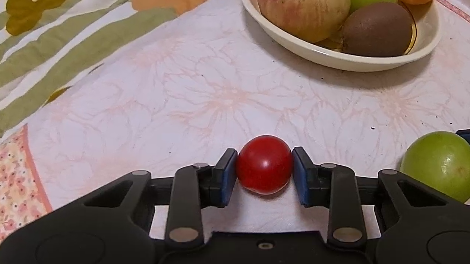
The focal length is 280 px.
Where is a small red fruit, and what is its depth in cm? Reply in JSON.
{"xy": [265, 162], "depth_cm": 14.2}
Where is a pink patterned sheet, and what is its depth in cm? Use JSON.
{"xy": [207, 83], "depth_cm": 21.3}
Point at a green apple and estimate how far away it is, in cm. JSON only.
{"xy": [441, 160], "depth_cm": 13.1}
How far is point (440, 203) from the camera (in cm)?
7.2
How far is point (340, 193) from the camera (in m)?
0.086
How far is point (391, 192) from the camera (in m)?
0.082
